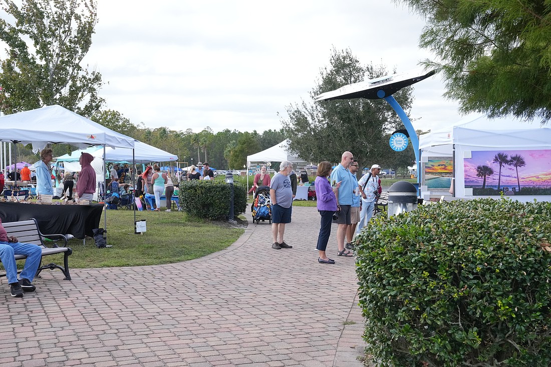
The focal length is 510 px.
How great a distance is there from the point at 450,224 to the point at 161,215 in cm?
1508

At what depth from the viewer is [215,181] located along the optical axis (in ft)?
51.4

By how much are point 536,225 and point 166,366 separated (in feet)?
9.96

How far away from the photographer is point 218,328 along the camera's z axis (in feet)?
17.2

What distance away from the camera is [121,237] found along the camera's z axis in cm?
1190

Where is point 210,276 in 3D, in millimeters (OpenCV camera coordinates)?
(-1004, 1434, 7953)

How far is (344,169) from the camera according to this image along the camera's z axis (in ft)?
31.7

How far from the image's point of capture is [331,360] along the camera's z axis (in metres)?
4.37

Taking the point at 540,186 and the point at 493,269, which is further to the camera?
the point at 540,186

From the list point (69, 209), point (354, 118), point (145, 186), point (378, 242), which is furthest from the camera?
point (354, 118)

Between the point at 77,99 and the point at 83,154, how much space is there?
14267 mm

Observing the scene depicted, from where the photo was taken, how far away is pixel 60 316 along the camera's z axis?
18.4ft

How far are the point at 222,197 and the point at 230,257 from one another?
5684mm

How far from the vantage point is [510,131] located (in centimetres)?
1168

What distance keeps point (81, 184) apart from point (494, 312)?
951 cm

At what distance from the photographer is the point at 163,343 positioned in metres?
4.76

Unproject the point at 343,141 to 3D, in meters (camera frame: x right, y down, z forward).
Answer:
(3.46, -2.15, 26.23)

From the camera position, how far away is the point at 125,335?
4988 mm

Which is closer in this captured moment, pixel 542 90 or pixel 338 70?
pixel 542 90

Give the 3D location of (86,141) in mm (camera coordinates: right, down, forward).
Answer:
(-3731, -820, 10141)

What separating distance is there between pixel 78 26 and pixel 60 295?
19.6 m

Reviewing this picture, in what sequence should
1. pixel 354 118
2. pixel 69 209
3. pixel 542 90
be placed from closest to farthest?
pixel 542 90, pixel 69 209, pixel 354 118

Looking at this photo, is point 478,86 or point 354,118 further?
point 354,118
